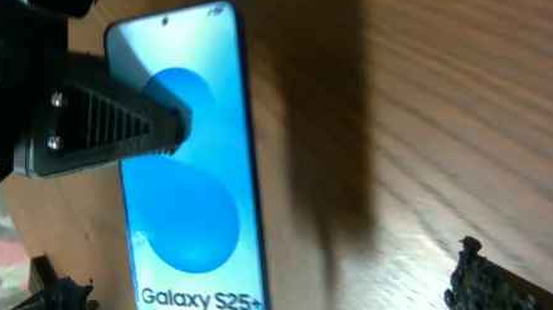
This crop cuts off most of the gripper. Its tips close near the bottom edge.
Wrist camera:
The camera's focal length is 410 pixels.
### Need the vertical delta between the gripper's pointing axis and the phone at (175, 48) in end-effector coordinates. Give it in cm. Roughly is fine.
up 4 cm

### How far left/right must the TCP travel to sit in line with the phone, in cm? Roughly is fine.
left 4 cm

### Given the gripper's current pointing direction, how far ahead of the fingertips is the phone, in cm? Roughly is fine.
around 12 cm

